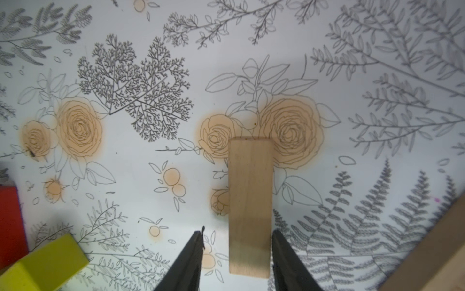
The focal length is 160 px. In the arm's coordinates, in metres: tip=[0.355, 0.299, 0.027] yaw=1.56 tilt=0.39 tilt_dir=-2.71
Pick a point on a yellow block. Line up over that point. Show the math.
Yellow block: pixel (47, 260)
Where the gripper would land: (235, 239)
Gap right in the image ≈ -0.137 m
Gap up in the image ≈ -0.028 m
Image right, in the arm's axes = (cos(yaw), sin(yaw)) = (cos(1.56), sin(1.56)) = (0.011, 1.000)
Image up, in the arm's axes = (-sin(yaw), cos(yaw)) = (-1.000, 0.011)
Move = gap right × image right + gap up × image up = -0.137 × (0.011, 1.000) + (-0.028) × (-1.000, 0.011) = (0.026, -0.137) m
Goal = tip + move = (0.355, 0.299) + (0.026, -0.137) = (0.381, 0.162) m
Distance to move = √(0.026² + (-0.137)²) = 0.139 m
Lined up to begin with (within 0.02 m)? 0.139 ≥ 0.02, so no
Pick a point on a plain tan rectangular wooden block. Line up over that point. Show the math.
Plain tan rectangular wooden block: pixel (250, 197)
Where the gripper would land: (235, 239)
Gap right in the image ≈ 0.009 m
Gap up in the image ≈ 0.024 m
Image right, in the arm's axes = (cos(yaw), sin(yaw)) = (cos(1.56), sin(1.56)) = (0.011, 1.000)
Image up, in the arm's axes = (-sin(yaw), cos(yaw)) = (-1.000, 0.011)
Move = gap right × image right + gap up × image up = 0.009 × (0.011, 1.000) + 0.024 × (-1.000, 0.011) = (-0.024, 0.009) m
Goal = tip + move = (0.355, 0.299) + (-0.024, 0.009) = (0.331, 0.308) m
Distance to move = √((-0.024)² + 0.009²) = 0.026 m
Lined up to begin with (within 0.02 m)? 0.026 ≥ 0.02, so no
